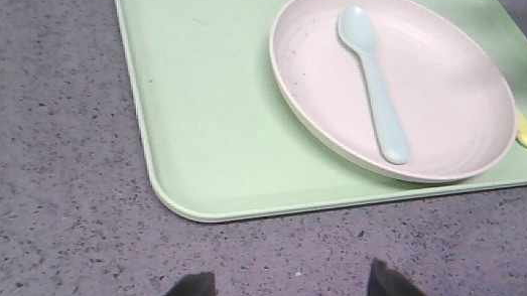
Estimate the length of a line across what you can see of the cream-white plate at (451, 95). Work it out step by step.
True size ≈ 19.4 cm
Edge pixels: (273, 26), (510, 144)
Size in pixels = √((510 - 273)² + (144 - 26)²) = 265 px
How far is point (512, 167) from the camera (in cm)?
38.9
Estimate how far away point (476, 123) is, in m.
0.391
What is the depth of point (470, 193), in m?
0.364
